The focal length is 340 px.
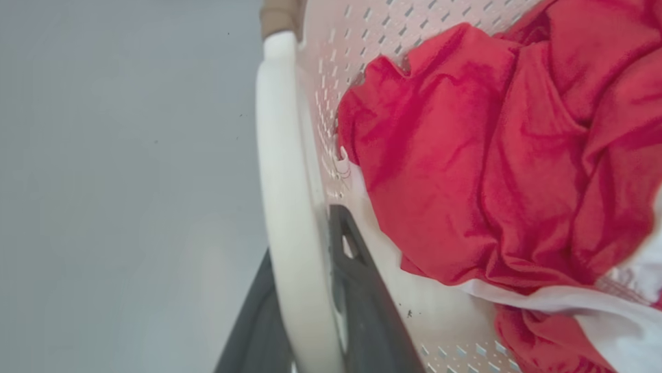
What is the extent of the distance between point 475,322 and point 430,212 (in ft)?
0.251

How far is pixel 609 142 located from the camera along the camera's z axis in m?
0.158

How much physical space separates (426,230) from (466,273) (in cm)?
3.5

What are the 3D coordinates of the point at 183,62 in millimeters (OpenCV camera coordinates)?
(-107, -90, 231)

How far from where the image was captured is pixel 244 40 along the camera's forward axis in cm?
23.1

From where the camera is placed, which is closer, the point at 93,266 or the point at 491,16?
the point at 491,16

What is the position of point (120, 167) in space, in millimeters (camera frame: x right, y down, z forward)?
(-151, -13, 232)

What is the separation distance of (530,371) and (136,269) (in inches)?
9.77

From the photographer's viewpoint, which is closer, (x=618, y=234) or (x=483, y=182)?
(x=618, y=234)

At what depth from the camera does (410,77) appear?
7.87 inches

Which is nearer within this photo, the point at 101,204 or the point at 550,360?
the point at 550,360

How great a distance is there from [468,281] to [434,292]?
27 mm

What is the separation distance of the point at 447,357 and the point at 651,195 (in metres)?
0.132

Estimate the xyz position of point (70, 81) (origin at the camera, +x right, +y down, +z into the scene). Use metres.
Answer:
(-0.194, -0.078, 0.234)

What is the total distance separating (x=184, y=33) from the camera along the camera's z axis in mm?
231

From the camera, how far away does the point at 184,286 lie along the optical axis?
0.774 feet

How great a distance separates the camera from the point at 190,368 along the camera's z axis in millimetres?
236

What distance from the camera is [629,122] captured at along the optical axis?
0.153m

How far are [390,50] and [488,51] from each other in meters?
0.058

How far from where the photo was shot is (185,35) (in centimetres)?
23.1

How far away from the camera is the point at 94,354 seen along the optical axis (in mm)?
235
